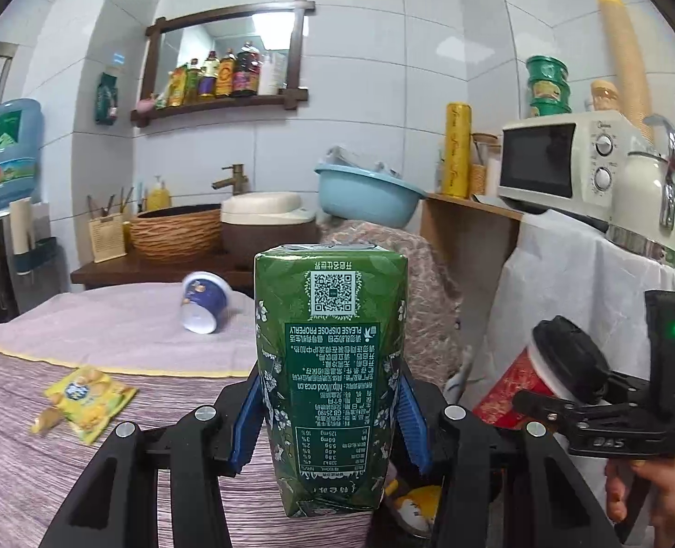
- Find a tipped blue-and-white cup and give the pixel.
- x=203, y=307
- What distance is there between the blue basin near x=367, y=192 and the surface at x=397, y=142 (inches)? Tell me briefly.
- ~19.1 inches
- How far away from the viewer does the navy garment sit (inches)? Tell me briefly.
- I can't see the navy garment here.
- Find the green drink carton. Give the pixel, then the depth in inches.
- x=330, y=373, 3.3 inches
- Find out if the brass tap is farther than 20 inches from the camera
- yes
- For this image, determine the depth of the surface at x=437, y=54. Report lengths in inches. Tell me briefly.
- It's about 36.6 inches away.
